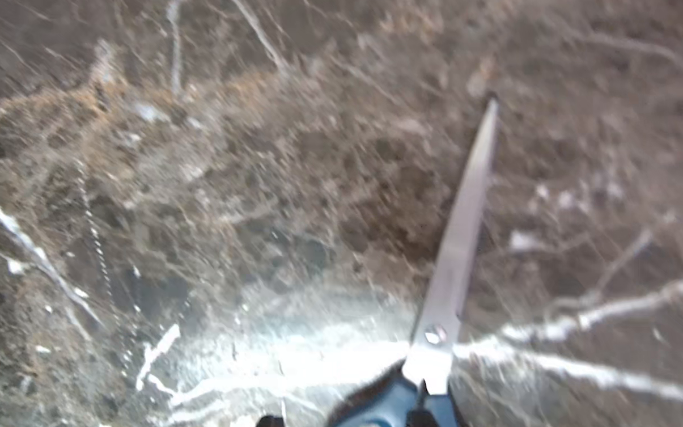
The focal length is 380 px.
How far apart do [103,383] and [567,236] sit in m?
0.206

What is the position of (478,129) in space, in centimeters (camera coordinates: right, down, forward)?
(4.8, -2.7, 13.5)

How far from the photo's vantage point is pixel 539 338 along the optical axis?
141 mm

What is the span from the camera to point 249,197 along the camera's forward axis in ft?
0.498

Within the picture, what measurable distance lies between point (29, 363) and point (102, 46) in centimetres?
14.5

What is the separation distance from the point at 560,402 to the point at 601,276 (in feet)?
0.153

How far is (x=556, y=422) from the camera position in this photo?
0.471 ft

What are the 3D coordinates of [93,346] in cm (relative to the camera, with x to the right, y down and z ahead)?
(-11.5, 5.7, 17.4)

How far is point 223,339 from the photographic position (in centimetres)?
16.2

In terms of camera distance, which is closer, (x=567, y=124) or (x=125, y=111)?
(x=567, y=124)

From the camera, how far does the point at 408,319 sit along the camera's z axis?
0.148 meters

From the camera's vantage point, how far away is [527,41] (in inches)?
5.07

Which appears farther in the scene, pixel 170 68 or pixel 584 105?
pixel 170 68

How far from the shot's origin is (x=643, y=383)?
0.137 metres

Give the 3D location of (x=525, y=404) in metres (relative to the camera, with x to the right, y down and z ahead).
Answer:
(0.070, 0.068, 0.145)

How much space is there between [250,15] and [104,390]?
0.554 feet

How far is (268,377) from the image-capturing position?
0.161 metres

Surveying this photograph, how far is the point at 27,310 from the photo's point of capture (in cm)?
17.7

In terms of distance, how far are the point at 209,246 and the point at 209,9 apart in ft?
0.280

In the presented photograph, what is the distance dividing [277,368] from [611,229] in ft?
0.442

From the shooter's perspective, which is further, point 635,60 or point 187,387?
point 187,387
